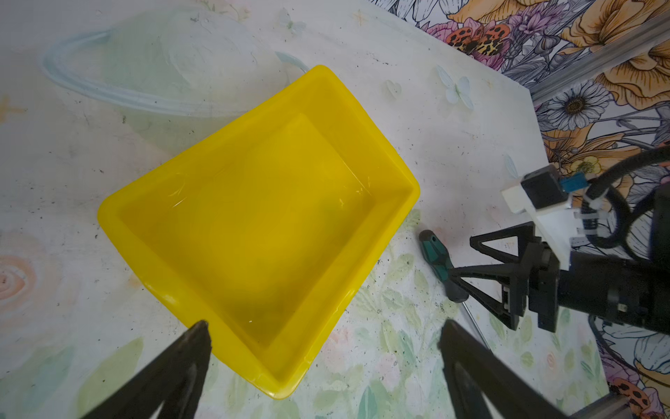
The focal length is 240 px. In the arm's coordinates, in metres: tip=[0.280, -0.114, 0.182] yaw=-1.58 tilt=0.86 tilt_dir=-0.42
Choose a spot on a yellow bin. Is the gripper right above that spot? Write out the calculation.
Yellow bin: at (252, 232)
Where the gripper would land: (256, 305)
Error right in the picture ≈ -0.010 m
Error up in the picture ≈ 0.069 m
Picture right, in the arm's axes = (cos(yaw), sin(yaw)) = (cos(-1.58), sin(-1.58)) = (-0.009, -1.000)
Picture up, in the arm's axes = (-sin(yaw), cos(yaw)) = (1.000, -0.009)
Move = error right · picture right + error up · picture up = -0.010 · (-0.009, -1.000) + 0.069 · (1.000, -0.009) = (0.069, 0.009) m
Target = tip + move = (0.280, -0.114) + (0.069, 0.009) = (0.349, -0.105) m
Distance to move = √(0.069² + 0.009²) = 0.070 m
Lined up (within 0.02 m)? 0.070 ≥ 0.02, so no
